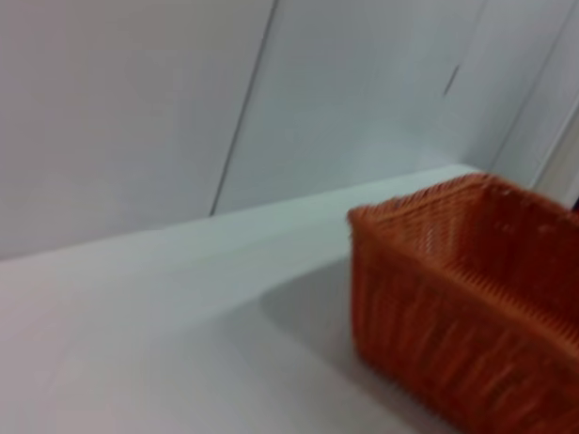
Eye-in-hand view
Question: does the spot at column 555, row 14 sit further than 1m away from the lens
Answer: No.

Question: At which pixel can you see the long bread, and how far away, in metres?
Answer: I can't find the long bread in this picture.

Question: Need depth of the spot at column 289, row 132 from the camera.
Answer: 0.513m.

